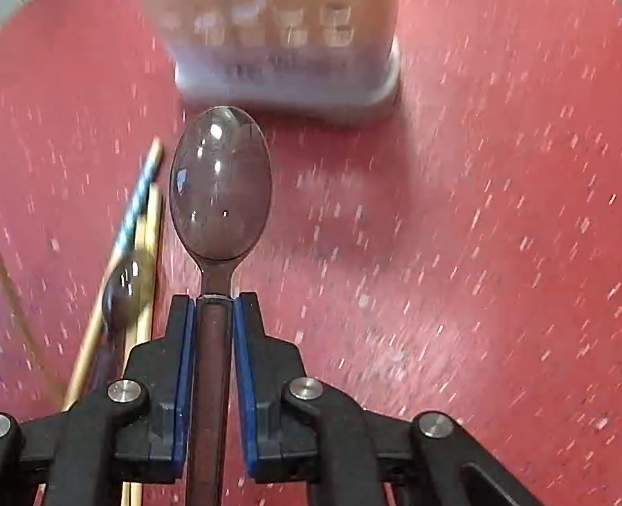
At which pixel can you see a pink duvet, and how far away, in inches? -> Pink duvet not found
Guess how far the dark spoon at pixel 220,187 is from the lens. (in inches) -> 4.8in
